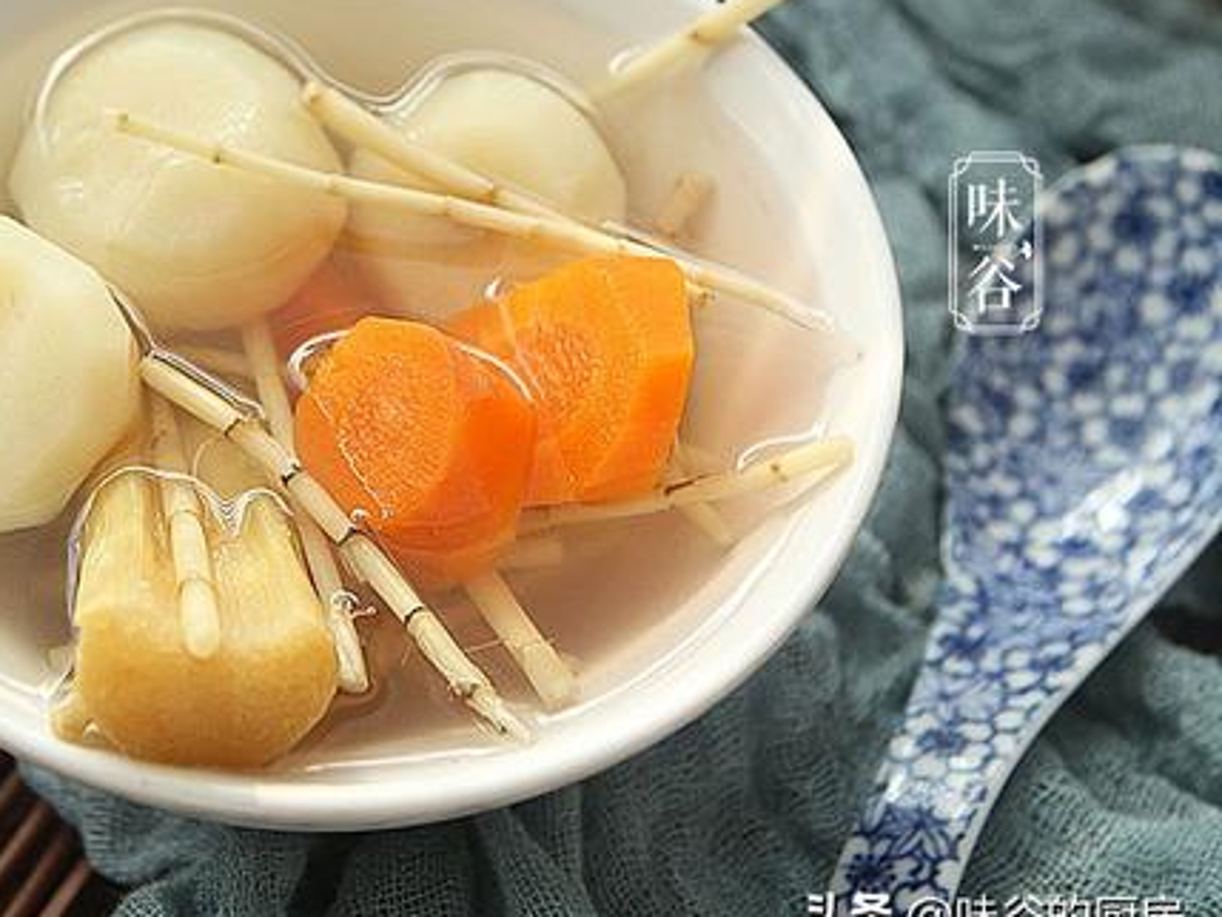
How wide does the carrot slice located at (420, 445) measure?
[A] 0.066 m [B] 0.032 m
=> B
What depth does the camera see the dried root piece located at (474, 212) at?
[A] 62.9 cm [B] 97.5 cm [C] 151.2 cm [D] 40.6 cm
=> D
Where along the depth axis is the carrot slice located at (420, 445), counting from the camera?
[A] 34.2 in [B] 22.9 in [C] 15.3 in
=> C
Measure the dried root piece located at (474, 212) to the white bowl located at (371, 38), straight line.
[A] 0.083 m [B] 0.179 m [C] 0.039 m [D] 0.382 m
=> C
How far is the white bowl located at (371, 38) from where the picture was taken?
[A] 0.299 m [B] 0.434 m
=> B
